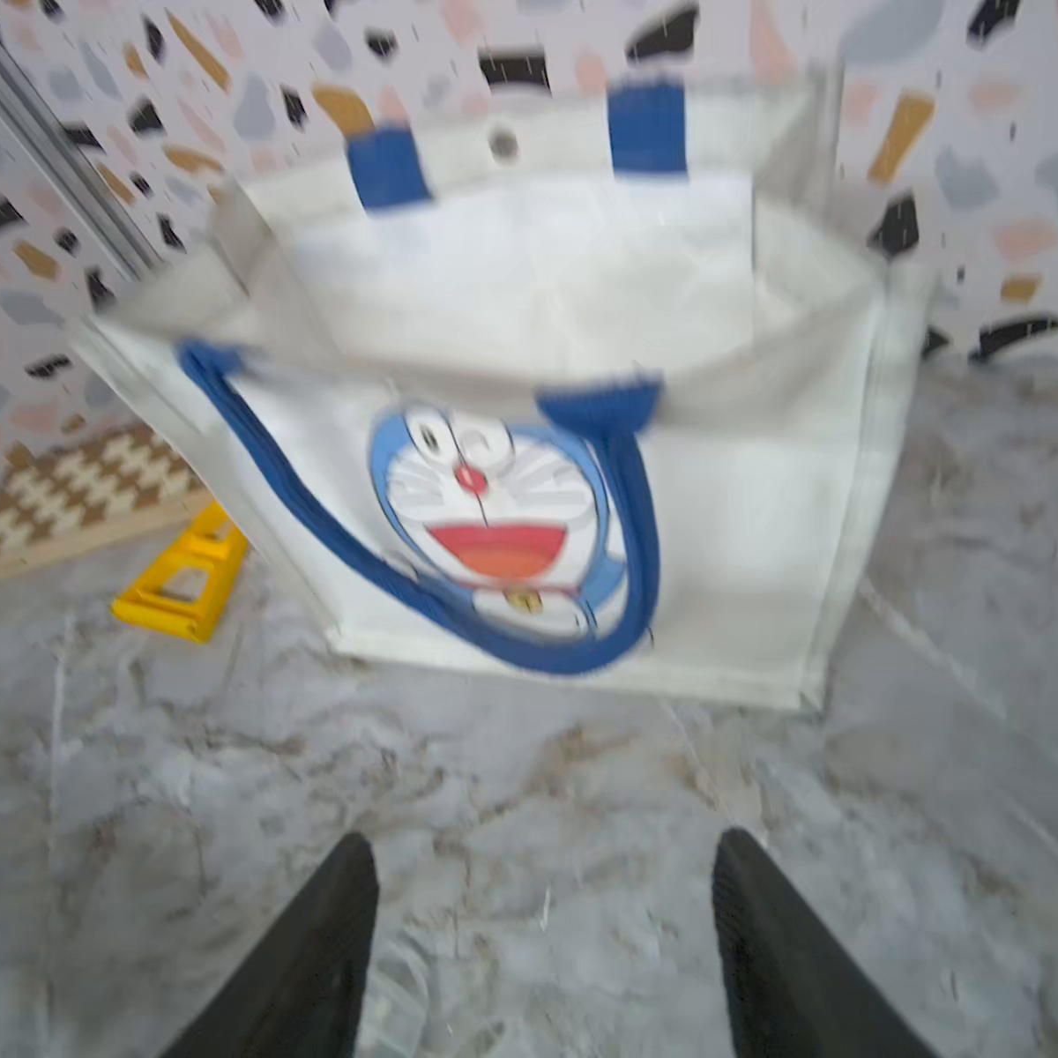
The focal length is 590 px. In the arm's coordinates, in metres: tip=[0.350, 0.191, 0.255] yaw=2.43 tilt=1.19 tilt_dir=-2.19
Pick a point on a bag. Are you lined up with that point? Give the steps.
Bag: pixel (525, 358)
Where the gripper would land if it went straight down: (663, 1003)
Offset right in the picture ≈ -0.040 m
Offset up in the picture ≈ 0.297 m
Picture right, in the arm's axes = (cos(yaw), sin(yaw)) = (cos(2.43), sin(2.43)) = (-0.757, 0.653)
Picture up, in the arm's axes = (-sin(yaw), cos(yaw)) = (-0.653, -0.757)
Move = offset right × picture right + offset up × picture up = -0.040 × (-0.757, 0.653) + 0.297 × (-0.653, -0.757) = (-0.164, -0.251) m
New position = tip + move = (0.350, 0.191) + (-0.164, -0.251) = (0.186, -0.060) m
Distance to move = √((-0.164)² + (-0.251)²) = 0.300 m
Lined up (within 0.02 m)? 0.300 ≥ 0.02, so no
